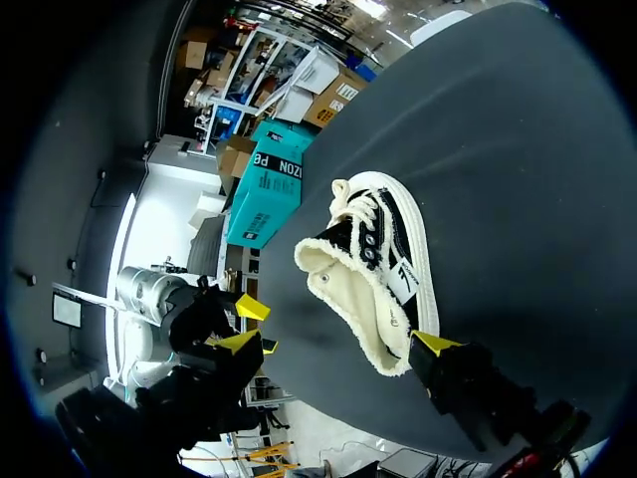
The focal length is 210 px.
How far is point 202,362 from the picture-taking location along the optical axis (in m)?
0.061

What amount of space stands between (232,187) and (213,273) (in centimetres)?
116.6

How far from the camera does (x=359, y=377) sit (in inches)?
10.76

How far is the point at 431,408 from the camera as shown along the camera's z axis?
0.171 m

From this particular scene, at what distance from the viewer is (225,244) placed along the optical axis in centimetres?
265.1

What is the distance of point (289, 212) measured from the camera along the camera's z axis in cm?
56.8

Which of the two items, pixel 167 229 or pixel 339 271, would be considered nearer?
pixel 339 271

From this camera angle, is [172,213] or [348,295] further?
[172,213]

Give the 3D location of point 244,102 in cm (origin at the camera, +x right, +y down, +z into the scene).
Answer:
(-116.3, -200.4, 204.5)

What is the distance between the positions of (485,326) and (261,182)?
528 millimetres

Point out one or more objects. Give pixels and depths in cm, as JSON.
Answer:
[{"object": "shoe", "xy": [373, 261], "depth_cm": 18.2}, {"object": "teal box", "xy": [267, 187], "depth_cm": 49.2}]

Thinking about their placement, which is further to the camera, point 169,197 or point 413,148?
point 169,197

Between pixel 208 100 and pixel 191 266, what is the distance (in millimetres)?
2287

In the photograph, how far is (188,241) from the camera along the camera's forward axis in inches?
106.93

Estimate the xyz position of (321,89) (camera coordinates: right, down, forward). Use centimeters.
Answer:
(-7.3, -116.0, 113.9)

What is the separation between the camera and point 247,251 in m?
2.063

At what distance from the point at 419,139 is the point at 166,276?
465mm

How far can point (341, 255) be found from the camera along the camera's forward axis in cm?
17.2
